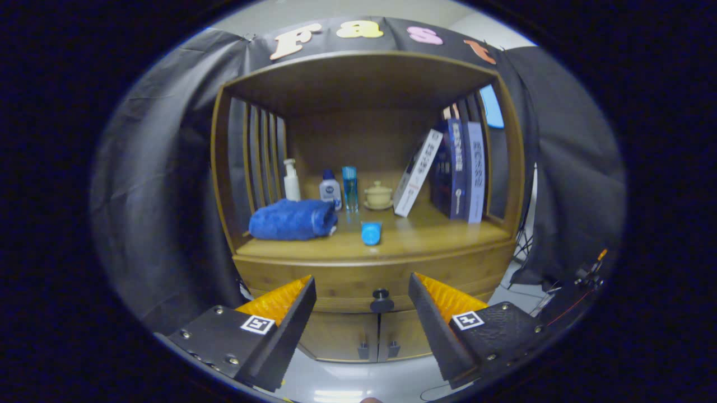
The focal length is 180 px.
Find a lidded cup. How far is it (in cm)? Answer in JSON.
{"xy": [378, 196], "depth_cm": 49.8}
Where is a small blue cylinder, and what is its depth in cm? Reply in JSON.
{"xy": [372, 233], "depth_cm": 30.7}
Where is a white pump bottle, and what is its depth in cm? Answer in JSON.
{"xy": [291, 180], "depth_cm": 48.2}
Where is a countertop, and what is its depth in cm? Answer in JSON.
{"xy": [431, 235], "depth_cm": 32.9}
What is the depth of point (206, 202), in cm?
51.6
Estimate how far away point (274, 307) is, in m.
0.090
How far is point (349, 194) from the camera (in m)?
0.516
